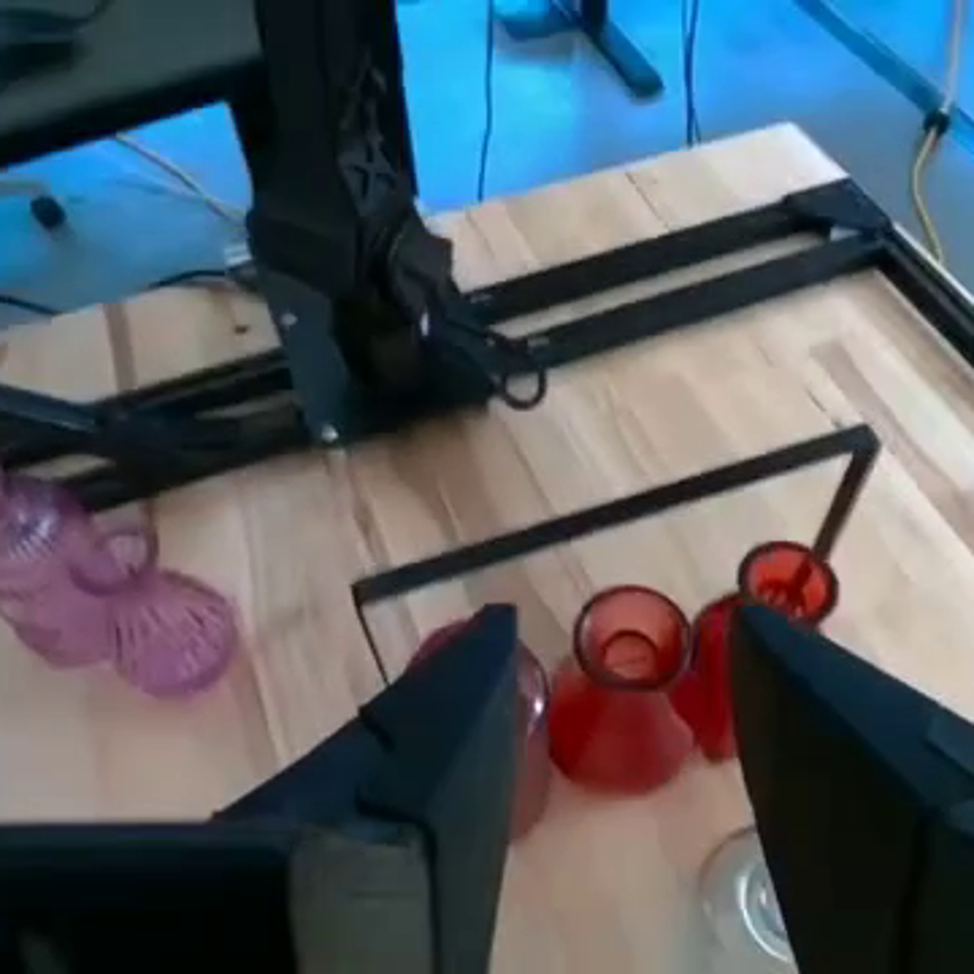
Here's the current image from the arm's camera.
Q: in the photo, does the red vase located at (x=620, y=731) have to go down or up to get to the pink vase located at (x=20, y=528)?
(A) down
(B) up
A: (B)
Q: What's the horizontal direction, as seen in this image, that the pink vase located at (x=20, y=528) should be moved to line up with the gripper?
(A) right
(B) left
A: (A)
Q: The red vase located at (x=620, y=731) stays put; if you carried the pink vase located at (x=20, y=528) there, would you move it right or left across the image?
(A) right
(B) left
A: (A)
